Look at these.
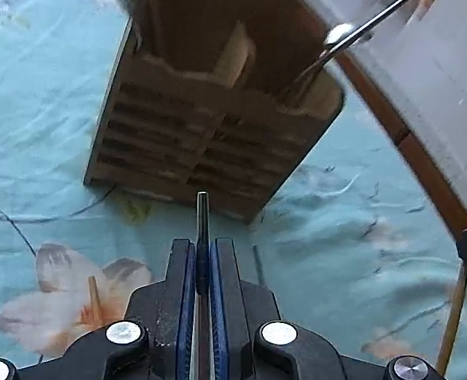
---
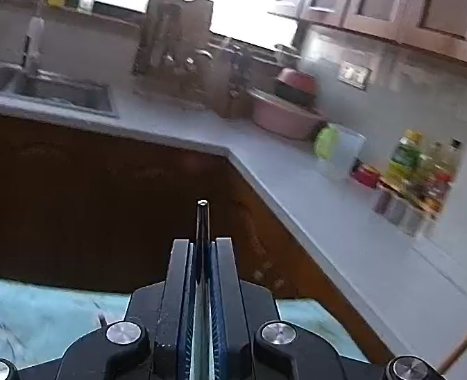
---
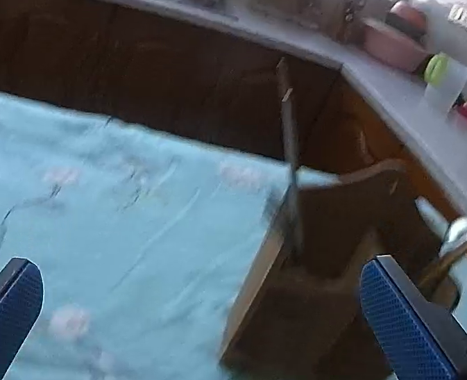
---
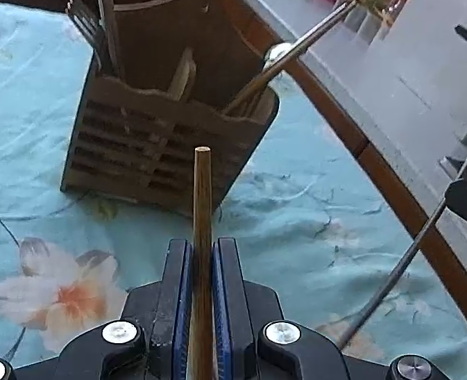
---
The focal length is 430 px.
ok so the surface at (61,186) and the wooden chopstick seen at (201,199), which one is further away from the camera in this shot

Between the surface at (61,186) and the wooden chopstick seen at (201,199), the one lying at greater depth is the surface at (61,186).

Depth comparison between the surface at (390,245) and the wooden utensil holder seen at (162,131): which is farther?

Depth comparison of the surface at (390,245) and the wooden utensil holder seen at (162,131): the farther is the surface at (390,245).

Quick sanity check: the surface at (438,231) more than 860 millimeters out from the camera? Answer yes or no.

no

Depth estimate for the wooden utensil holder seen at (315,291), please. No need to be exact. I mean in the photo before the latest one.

In camera coordinates, the wooden utensil holder seen at (315,291) has a depth of 278 millimeters.

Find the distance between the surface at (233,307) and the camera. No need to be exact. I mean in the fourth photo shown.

The surface at (233,307) has a depth from the camera of 88 millimeters.

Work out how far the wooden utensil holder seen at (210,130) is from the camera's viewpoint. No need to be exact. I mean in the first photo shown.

The range from the camera to the wooden utensil holder seen at (210,130) is 276 millimeters.

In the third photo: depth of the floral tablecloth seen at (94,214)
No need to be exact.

The floral tablecloth seen at (94,214) is at a depth of 419 millimeters.

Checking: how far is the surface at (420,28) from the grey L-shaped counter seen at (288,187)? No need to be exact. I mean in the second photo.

Taking depth into account, the surface at (420,28) and the grey L-shaped counter seen at (288,187) are 556 millimeters apart.

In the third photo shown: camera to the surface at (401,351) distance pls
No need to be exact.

The distance from the camera to the surface at (401,351) comes out to 93 millimeters.

